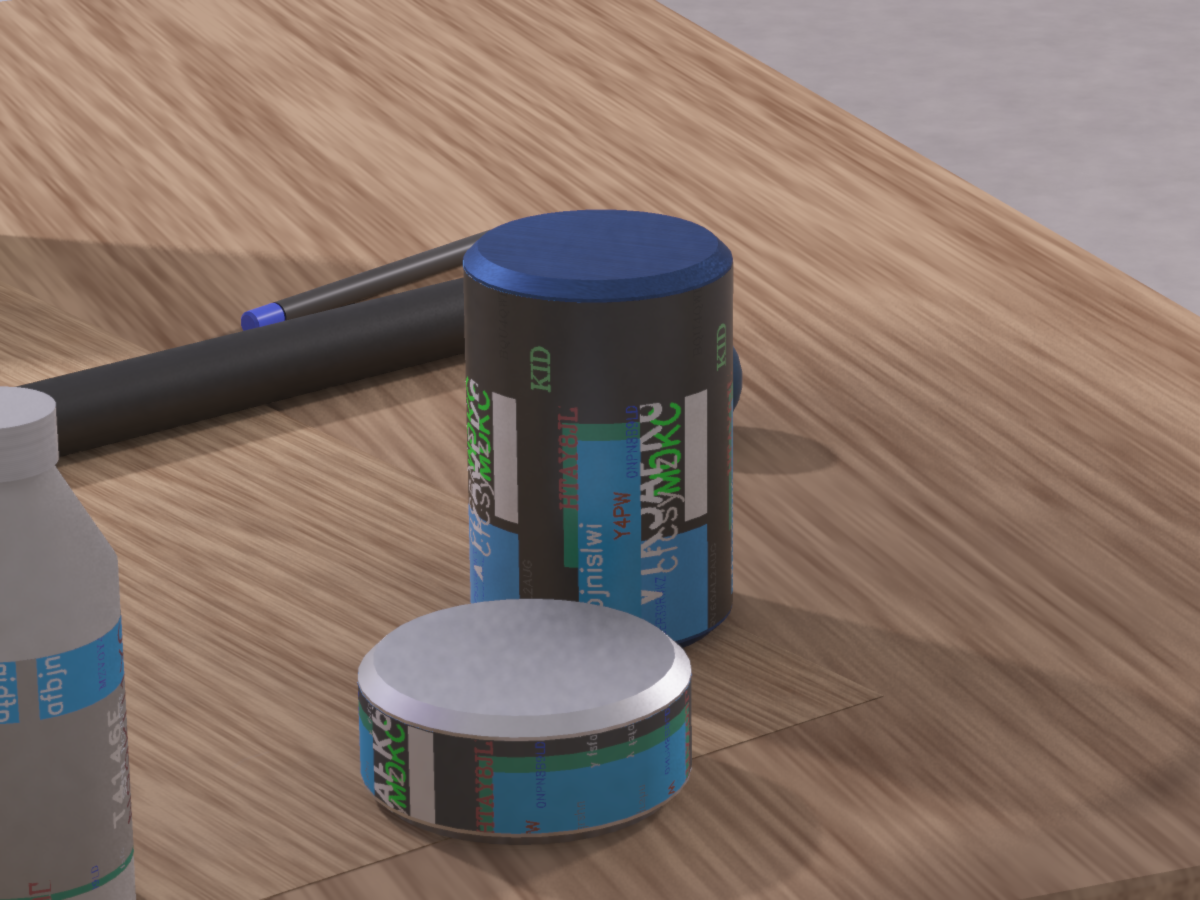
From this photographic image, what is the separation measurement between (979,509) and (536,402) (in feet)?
0.626

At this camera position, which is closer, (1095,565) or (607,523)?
(607,523)

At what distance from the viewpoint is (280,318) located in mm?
1418

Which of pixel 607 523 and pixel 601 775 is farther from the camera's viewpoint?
pixel 607 523

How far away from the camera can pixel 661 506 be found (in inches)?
44.34

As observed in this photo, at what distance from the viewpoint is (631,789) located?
40.65 inches

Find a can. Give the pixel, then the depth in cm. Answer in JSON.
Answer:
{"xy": [525, 721], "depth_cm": 101.9}

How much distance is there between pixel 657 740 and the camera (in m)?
1.036

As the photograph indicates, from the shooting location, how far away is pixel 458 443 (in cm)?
131.1

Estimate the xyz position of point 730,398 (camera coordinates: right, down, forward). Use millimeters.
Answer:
(36, -14, 1142)

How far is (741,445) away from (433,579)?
14.6cm

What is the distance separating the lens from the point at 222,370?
132.0 centimetres

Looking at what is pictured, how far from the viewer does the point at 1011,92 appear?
4553mm

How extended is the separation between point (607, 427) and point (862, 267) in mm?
383

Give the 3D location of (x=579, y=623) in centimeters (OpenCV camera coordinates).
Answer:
(-0.5, 4.5, 107.6)

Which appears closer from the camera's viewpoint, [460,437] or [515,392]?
[515,392]

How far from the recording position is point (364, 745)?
1.050 metres

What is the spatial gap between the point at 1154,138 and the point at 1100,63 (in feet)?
1.033
